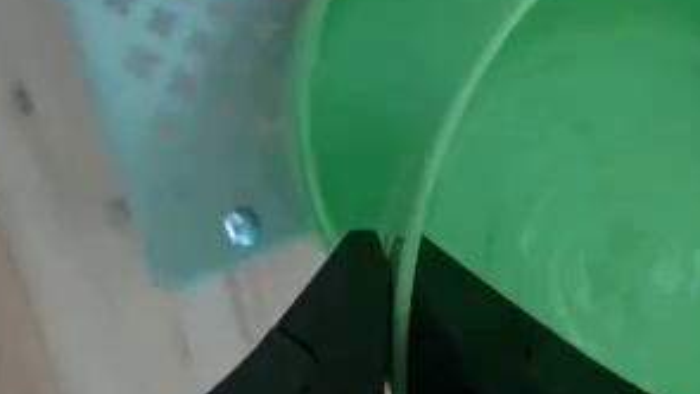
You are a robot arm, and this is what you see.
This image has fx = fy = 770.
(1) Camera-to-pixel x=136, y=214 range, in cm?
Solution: 18.6
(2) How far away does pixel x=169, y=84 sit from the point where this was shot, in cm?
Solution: 18.7
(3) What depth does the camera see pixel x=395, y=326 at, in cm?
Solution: 8.9
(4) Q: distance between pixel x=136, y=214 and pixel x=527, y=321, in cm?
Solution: 12.8
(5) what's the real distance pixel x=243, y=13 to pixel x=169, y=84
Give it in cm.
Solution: 2.7
